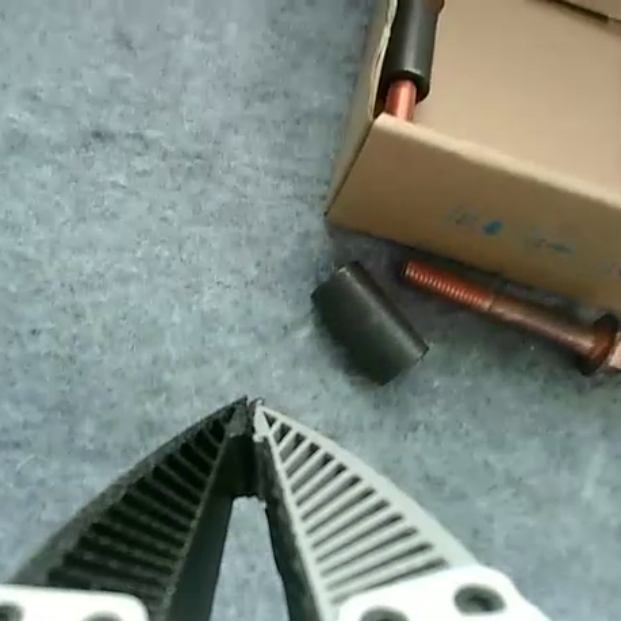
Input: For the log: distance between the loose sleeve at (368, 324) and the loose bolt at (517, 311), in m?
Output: 0.051 m
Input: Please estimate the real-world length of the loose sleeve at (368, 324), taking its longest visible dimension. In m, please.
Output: 0.034 m
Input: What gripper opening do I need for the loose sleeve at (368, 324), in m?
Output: 0.020 m
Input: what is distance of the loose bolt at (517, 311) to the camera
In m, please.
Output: 0.189 m
